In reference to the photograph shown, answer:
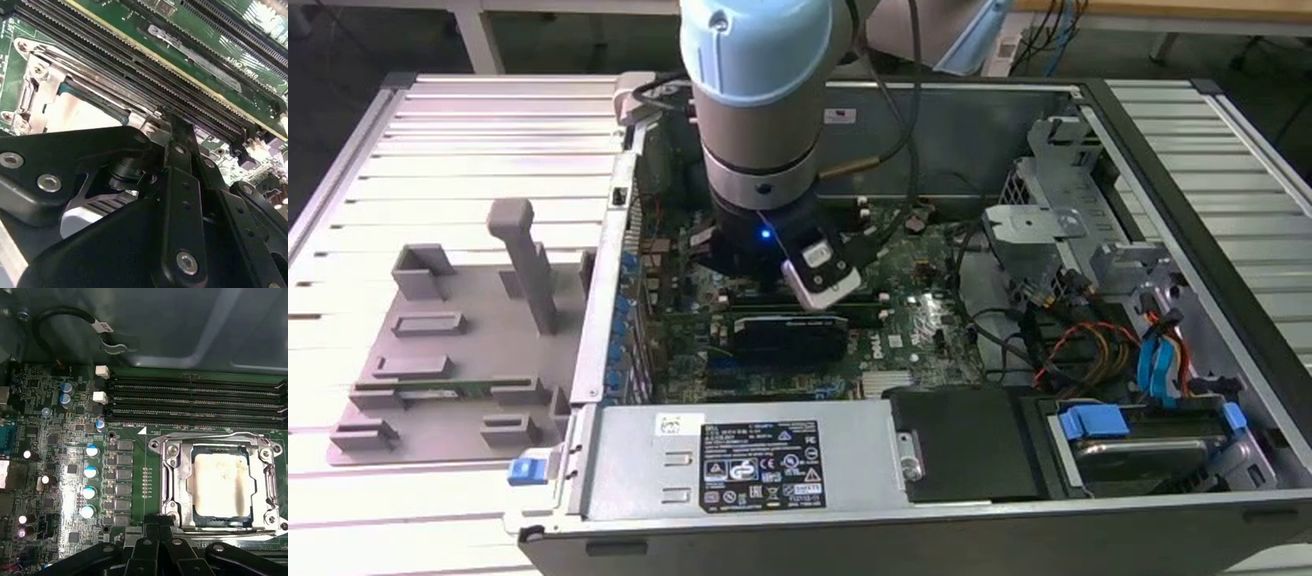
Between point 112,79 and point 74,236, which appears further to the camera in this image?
point 112,79

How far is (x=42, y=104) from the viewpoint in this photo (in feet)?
0.53

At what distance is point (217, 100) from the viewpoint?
146mm

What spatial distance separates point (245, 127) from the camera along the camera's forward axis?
0.482 feet

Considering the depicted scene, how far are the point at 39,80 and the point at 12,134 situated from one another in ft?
0.18

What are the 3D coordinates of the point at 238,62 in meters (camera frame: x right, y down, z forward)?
(0.046, -0.040, 0.128)

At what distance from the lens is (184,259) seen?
0.207ft

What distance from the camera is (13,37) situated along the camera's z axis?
0.14m

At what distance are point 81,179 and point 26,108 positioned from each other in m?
0.10

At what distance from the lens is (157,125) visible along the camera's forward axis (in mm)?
157

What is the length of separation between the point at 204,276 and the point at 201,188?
0.05m

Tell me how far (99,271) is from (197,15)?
3.95 inches

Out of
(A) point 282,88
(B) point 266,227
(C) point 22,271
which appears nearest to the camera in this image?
(C) point 22,271

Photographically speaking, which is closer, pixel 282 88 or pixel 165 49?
pixel 165 49

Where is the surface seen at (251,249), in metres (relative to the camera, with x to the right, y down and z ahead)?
(0.030, 0.030, 0.073)

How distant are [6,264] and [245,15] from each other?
0.412 feet

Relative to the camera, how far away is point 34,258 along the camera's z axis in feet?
0.21

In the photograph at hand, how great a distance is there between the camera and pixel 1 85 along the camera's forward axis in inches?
6.62

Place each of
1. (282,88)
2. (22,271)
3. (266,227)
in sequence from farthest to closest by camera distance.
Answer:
(282,88) > (266,227) > (22,271)

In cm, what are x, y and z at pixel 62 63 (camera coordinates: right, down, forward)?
(-4.3, -4.3, 14.6)

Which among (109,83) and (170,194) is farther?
(109,83)

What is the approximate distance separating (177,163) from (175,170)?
1.3cm

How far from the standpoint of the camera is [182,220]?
74 millimetres
